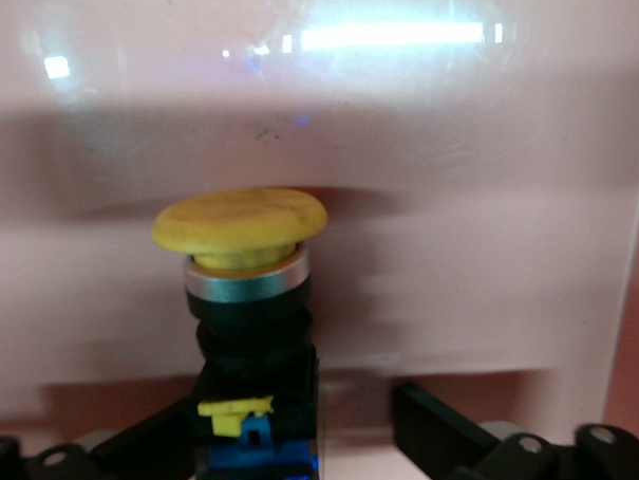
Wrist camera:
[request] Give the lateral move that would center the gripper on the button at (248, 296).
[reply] From here, 0.4 in to the left.
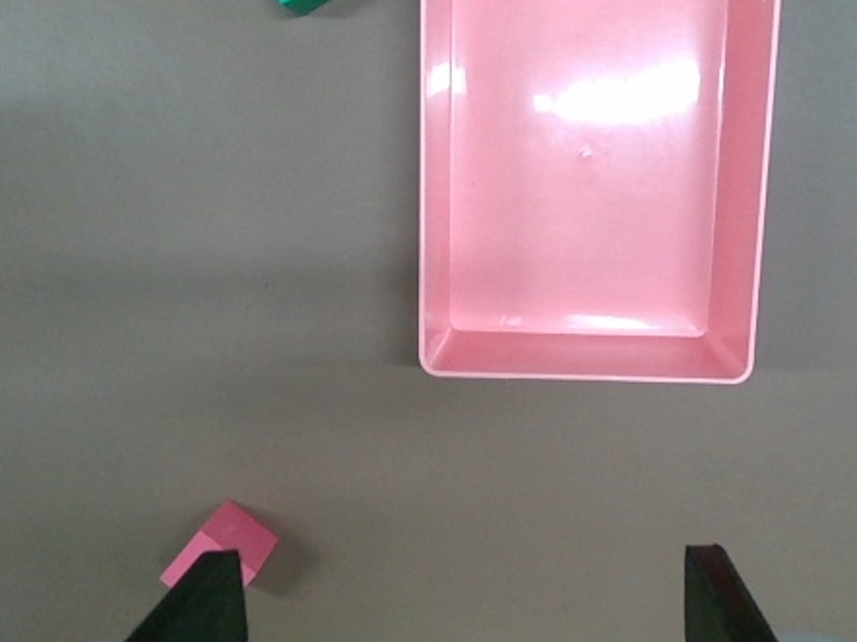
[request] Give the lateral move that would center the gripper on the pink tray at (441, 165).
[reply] From here, 1.7 in to the left.
